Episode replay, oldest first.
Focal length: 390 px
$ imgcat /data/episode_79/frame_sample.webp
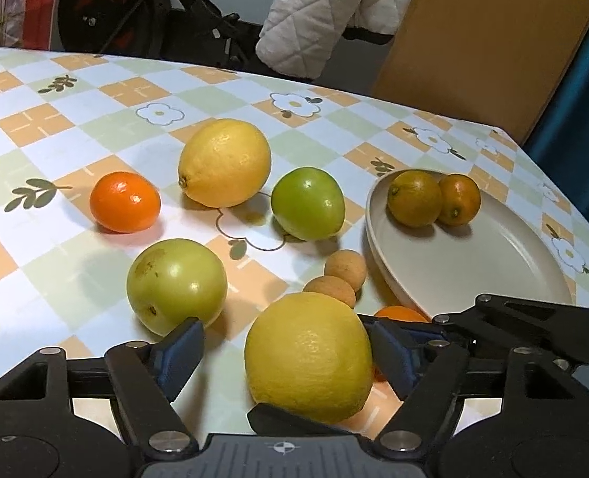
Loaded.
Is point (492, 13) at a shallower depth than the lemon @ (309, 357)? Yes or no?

no

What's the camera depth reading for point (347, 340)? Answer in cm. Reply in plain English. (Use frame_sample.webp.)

That's 14.7 cm.

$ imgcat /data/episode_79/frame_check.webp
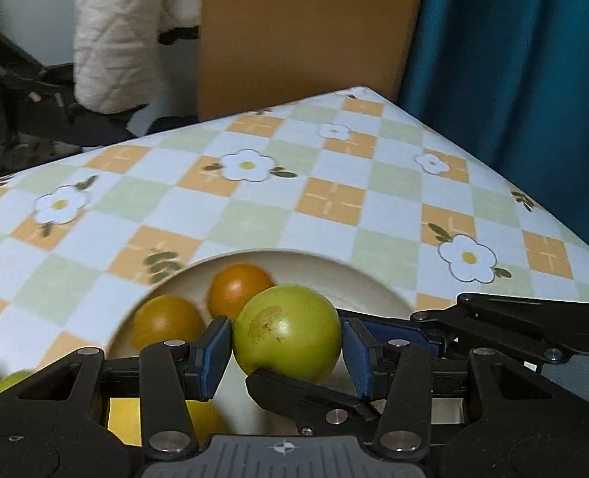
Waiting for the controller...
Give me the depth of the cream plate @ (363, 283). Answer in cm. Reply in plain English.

Somewhere near 25.0 cm.

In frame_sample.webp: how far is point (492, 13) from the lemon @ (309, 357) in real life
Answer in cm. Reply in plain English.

About 66.8 cm.

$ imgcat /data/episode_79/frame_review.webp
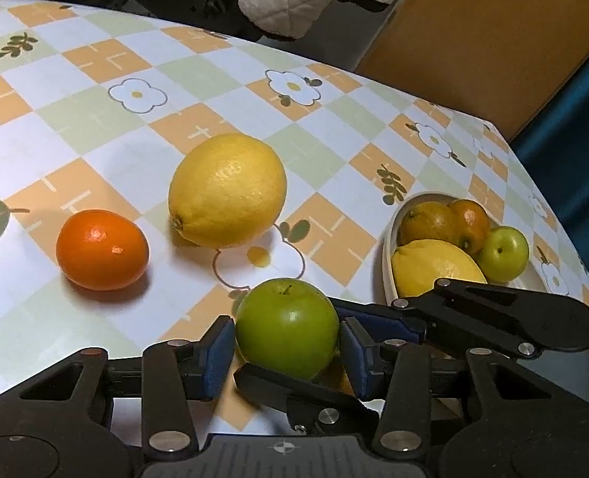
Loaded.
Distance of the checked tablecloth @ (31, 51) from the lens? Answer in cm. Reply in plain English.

Depth: 22.7 cm.

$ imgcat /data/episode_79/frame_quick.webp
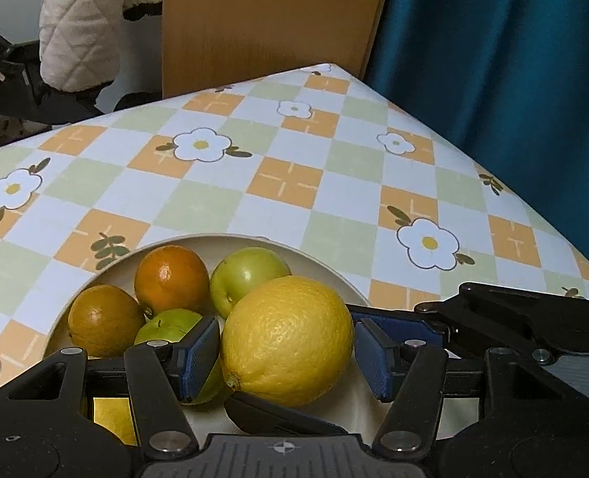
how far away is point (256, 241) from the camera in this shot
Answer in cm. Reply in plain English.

The camera is 24.5 cm from point (256, 241).

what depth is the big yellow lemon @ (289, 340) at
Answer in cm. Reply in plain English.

Approximately 14.0 cm.

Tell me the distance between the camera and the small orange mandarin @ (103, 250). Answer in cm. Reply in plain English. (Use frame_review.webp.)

I'd estimate 14.7 cm.

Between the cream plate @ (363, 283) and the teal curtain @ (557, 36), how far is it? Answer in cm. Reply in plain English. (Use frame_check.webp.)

The distance is about 42.7 cm.

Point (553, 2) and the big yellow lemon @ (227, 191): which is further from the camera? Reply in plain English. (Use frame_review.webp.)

Point (553, 2) is more distant.

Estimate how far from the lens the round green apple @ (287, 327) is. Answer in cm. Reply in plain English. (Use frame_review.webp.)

I'd estimate 14.1 cm.

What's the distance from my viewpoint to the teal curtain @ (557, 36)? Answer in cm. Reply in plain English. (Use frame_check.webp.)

That's 36.9 cm.

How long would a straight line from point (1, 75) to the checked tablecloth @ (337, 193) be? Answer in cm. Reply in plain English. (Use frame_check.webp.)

That's roughly 102.0 cm.

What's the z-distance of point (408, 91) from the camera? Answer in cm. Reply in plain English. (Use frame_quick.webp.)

It's about 55.0 cm away.

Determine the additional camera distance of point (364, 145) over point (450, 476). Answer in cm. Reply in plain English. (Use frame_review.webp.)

by 29.2 cm

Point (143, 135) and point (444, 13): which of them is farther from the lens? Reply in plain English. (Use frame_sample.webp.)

My answer is point (444, 13).

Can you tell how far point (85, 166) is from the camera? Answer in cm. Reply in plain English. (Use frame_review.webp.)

Close to 19.7 cm.

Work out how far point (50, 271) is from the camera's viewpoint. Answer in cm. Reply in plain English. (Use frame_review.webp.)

Maybe 15.6 cm.

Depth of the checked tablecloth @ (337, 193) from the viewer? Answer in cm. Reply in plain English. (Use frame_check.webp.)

Looks like 35.4 cm.

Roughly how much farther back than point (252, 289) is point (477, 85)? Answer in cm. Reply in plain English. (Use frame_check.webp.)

Something like 29.2 cm.

